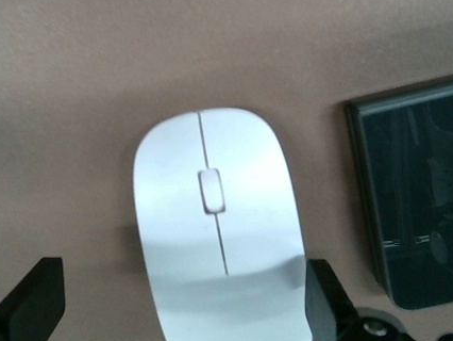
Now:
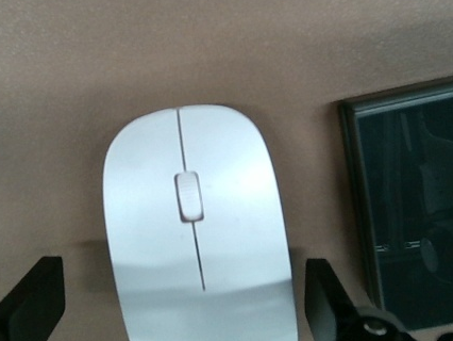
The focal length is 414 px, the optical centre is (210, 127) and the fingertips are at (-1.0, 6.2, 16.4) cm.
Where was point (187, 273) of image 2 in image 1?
[211, 259]
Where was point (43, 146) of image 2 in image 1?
[77, 149]
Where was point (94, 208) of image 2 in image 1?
[125, 204]
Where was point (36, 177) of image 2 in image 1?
[71, 177]
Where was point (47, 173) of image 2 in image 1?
[81, 173]
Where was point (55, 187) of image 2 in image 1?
[89, 185]
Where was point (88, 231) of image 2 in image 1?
[121, 224]
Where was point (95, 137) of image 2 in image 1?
[124, 140]
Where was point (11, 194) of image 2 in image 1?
[48, 193]
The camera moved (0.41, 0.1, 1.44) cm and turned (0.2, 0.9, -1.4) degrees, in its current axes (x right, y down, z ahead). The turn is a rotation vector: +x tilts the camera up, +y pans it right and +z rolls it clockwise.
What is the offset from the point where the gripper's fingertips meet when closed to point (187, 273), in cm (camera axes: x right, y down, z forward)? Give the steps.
Match in image 1: (211, 259)
Lens distortion: small
With the camera's turn undone = (211, 259) rotated by (-0.2, -0.9, 1.4) degrees = (201, 261)
Shift in x = 201 − 187 = 14 px
Pixels from centre = 201 − 210 = -9 px
Depth = (focal length × move right − pixels from centre × move ahead) ÷ shift = (414 × 0.41 − (-9) × 1.44) ÷ 14 = (169.74 − (-12.96)) ÷ 14 = 182.7 ÷ 14 = 13.0 cm
Right of the camera = (x − centre x) × depth ÷ focal length = (187 − 210) × 13.0 ÷ 414 = -0.7 cm
Down from the camera = (y − centre y) × depth ÷ focal length = (273 − 127) × 13.0 ÷ 414 = 4.6 cm
From the fingertips = (right, down, depth) − fingertips = (-0.7, 4.6, 13.0) − (-1.0, 6.2, 16.4) = (0.3, -1.6, -3.4) cm
Between the fingers? no
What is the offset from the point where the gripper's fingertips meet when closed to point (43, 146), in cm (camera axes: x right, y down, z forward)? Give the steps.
Match in image 1: (77, 149)
Lens distortion: small
With the camera's turn undone = (77, 149) rotated by (-0.2, -0.9, 1.4) degrees = (69, 147)
Shift in x = 69 − 43 = 26 px
Pixels from centre = 69 − 210 = -141 px
Depth = (focal length × move right − pixels from centre × move ahead) ÷ shift = (414 × 0.41 − (-141) × 1.44) ÷ 26 = (169.74 − (-203.04)) ÷ 26 = 372.78 ÷ 26 = 14.3 cm
Right of the camera = (x − centre x) × depth ÷ focal length = (43 − 210) × 14.3 ÷ 414 = -5.8 cm
Down from the camera = (y − centre y) × depth ÷ focal length = (146 − 127) × 14.3 ÷ 414 = 0.7 cm
From the fingertips = (right, down, depth) − fingertips = (-5.8, 0.7, 14.3) − (-1.0, 6.2, 16.4) = (-4.8, -5.5, -2.1) cm
Between the fingers? no
